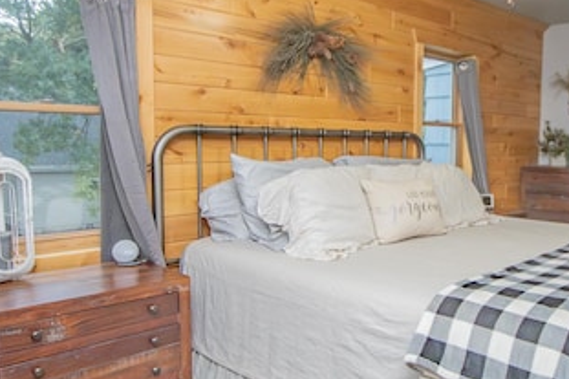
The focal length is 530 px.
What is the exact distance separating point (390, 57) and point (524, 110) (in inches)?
73.3

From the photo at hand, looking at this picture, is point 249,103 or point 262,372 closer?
point 262,372

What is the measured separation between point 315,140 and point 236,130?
551 mm

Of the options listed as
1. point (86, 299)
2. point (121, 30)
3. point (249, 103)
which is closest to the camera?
point (86, 299)

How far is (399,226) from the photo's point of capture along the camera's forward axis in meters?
2.43

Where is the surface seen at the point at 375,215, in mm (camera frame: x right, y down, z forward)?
(439, 120, 2434)

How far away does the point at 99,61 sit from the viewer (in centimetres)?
243

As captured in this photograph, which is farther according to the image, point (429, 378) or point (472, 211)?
point (472, 211)

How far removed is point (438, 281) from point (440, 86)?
8.93ft

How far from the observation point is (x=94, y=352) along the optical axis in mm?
2053

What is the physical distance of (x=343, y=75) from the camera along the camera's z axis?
320 cm

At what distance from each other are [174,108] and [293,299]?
120 centimetres

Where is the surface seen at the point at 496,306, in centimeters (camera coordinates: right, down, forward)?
(57, 32, 133)

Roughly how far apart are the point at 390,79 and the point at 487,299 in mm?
2381

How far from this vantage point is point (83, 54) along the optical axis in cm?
258

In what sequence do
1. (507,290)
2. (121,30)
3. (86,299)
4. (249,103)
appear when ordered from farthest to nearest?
(249,103) → (121,30) → (86,299) → (507,290)

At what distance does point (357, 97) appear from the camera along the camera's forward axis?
330 cm

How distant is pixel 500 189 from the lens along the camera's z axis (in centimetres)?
438

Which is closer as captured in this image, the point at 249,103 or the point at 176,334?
the point at 176,334

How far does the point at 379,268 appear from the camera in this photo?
194cm

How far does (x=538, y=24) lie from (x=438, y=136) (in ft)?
5.55

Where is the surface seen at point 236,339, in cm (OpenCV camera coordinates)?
(-17, 61, 226)

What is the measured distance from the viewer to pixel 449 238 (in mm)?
2490
